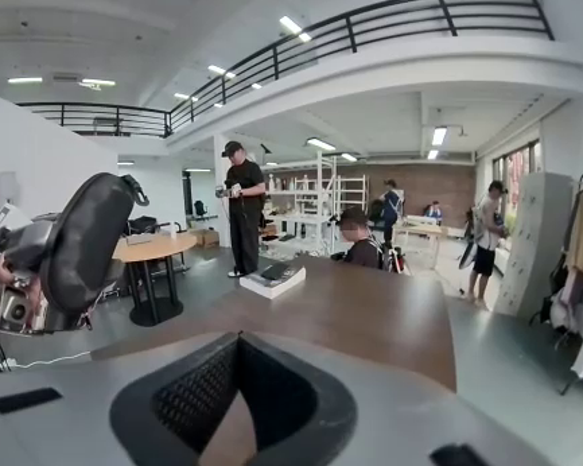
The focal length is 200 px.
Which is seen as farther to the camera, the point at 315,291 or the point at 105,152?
the point at 105,152

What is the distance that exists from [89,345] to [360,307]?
6.850 feet

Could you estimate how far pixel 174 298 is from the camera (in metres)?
1.883

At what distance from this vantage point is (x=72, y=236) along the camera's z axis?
0.109 m

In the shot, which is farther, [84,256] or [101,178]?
[101,178]

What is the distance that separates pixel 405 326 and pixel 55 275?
2.767ft

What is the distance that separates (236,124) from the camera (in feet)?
10.905

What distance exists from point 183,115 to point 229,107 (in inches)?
96.22

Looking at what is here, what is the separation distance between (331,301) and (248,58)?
425.2 centimetres

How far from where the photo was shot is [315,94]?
249.7 cm

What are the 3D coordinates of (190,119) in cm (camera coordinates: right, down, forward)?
(-253.6, -308.4, 450.5)

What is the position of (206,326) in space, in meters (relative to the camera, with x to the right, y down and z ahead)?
(-0.258, 0.302, 0.568)

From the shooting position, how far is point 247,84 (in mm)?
3627

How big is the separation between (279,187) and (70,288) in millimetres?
3496

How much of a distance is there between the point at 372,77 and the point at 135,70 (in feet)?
21.385

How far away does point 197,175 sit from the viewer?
7366mm

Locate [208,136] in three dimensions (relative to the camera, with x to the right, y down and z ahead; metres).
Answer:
(-1.686, -2.077, 3.801)

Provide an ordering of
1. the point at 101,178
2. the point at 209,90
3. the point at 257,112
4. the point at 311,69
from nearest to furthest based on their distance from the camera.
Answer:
the point at 101,178, the point at 311,69, the point at 257,112, the point at 209,90

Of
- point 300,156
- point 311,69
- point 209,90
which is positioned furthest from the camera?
point 300,156

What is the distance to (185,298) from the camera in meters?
2.064

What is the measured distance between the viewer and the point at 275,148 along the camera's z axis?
6106 mm

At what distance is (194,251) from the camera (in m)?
3.789

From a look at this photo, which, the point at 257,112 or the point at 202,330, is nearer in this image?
the point at 202,330
